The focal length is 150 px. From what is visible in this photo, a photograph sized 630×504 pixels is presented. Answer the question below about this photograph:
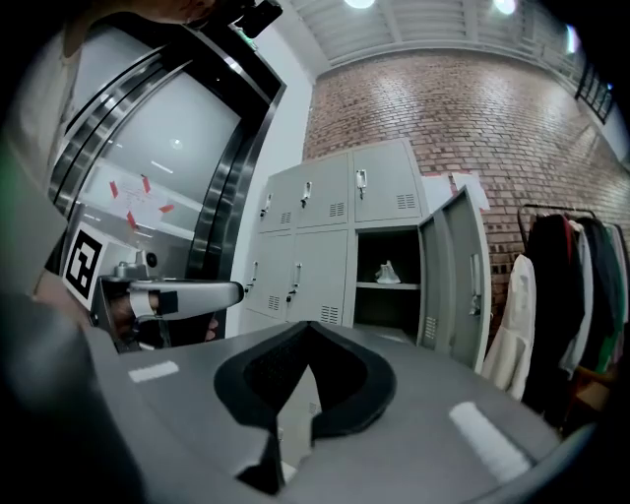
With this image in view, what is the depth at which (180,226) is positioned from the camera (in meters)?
0.66

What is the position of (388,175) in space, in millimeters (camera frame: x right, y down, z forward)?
(319, -322, 573)

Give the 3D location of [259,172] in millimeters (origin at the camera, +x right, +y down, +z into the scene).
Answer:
(-389, -533, 932)

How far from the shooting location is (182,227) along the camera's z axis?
2.201ft

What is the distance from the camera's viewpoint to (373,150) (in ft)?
2.08

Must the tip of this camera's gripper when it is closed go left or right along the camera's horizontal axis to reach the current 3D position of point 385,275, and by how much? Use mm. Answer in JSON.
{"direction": "right", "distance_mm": 280}

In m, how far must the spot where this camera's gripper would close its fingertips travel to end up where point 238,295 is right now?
0.08

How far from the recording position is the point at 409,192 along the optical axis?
1.701ft

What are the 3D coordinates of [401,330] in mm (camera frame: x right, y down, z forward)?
(410, 387, 602)

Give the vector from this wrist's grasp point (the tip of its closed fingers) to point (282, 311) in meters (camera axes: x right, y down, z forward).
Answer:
(-0.147, 0.235, 0.543)

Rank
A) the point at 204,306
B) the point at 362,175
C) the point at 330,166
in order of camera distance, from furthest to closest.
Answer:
1. the point at 330,166
2. the point at 362,175
3. the point at 204,306

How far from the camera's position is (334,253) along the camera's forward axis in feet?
1.99

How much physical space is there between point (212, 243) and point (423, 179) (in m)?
1.47

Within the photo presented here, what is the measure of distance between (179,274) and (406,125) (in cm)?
207.6

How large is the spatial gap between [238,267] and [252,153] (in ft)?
2.51

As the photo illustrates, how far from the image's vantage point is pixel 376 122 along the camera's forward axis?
3.783ft

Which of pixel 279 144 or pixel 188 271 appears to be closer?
pixel 188 271

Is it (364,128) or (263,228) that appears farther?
(364,128)

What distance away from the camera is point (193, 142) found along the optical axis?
0.68 meters

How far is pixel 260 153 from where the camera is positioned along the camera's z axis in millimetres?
933

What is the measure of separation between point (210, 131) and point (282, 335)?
52.87 inches

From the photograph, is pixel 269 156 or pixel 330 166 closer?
pixel 330 166

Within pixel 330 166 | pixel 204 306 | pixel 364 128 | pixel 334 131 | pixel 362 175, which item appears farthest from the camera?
pixel 334 131

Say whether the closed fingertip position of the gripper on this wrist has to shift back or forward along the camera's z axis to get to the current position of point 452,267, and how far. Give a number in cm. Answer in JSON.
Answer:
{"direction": "forward", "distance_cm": 19.4}

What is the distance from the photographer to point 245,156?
0.86 m

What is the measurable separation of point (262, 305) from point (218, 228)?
1.672ft

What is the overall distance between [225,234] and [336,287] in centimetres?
62.0
